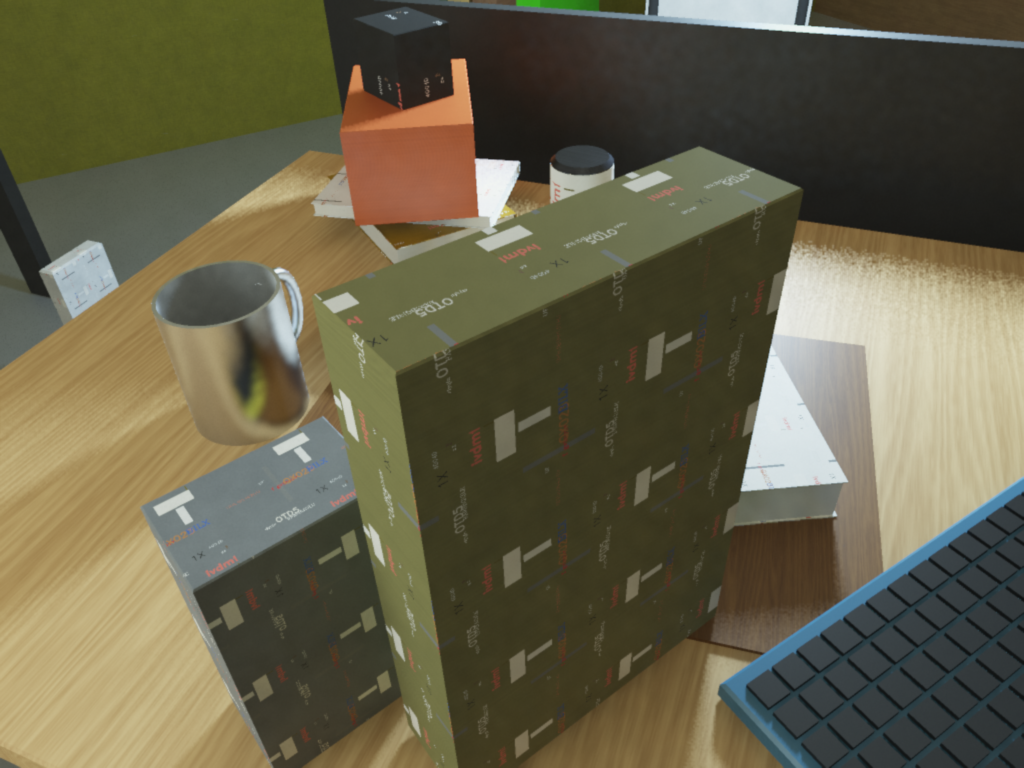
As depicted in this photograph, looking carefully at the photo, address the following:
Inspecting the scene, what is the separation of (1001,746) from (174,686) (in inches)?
17.32

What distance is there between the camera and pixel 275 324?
1.903 ft

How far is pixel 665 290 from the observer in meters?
0.29

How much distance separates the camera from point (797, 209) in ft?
1.03

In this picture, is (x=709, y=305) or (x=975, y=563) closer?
(x=709, y=305)

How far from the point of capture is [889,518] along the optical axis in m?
0.54

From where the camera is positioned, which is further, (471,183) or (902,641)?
(471,183)

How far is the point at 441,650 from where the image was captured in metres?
0.32

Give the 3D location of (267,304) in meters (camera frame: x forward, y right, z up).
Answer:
(0.567, -0.171, 0.056)

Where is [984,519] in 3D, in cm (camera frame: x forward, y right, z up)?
(51.7, 30.1, -8.6)

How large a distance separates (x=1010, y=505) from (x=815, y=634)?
0.573 ft

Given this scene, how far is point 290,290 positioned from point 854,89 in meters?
0.62

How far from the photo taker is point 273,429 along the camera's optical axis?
0.62 m

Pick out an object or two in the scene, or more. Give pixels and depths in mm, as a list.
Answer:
- box [404,57]: 746 mm

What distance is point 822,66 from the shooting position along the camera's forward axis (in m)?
0.86

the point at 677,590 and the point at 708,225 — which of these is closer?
the point at 708,225

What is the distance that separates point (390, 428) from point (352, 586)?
153 millimetres

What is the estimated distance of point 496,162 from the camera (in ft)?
2.96
